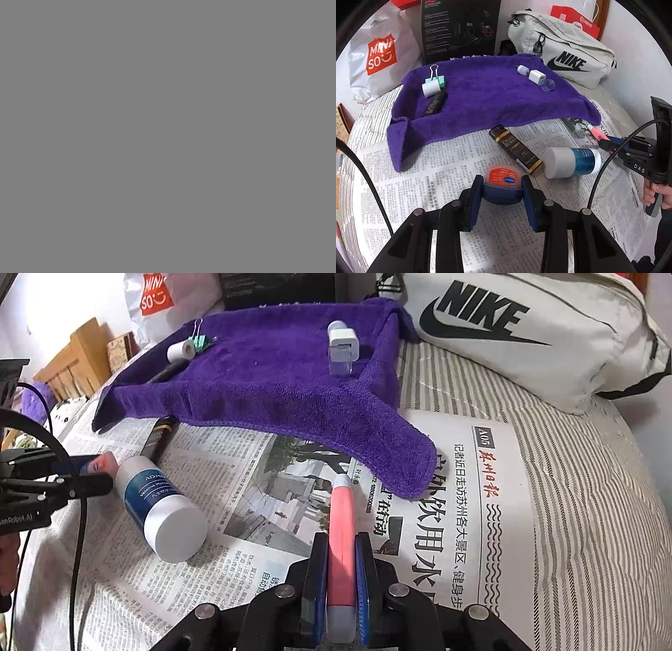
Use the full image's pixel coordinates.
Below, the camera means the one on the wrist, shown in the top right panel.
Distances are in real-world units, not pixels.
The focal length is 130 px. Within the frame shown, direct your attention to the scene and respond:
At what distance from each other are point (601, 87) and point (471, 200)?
2.026 feet

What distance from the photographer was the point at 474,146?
6.30 inches

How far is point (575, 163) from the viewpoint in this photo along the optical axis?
0.12 meters

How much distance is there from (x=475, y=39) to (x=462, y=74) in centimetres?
13.2

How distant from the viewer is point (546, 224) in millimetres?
64

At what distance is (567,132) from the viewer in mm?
194

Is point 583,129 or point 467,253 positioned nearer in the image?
point 467,253

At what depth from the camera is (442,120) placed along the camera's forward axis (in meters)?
0.14

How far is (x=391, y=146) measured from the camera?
11.2cm

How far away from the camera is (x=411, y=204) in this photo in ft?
0.35

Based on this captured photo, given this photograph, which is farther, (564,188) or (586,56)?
(586,56)

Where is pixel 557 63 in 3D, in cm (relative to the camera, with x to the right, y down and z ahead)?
(16.0, -23.7, 28.9)

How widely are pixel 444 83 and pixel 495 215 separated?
9.90 inches

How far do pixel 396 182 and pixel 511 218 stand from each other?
0.14m

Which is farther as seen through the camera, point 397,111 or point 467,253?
point 397,111

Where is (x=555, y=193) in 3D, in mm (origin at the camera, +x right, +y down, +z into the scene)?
(62, 56, 134)

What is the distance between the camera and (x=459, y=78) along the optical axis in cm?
24.6

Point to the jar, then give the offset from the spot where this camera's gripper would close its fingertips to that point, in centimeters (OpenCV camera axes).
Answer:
(503, 182), offset (0.2, -0.2, -2.1)
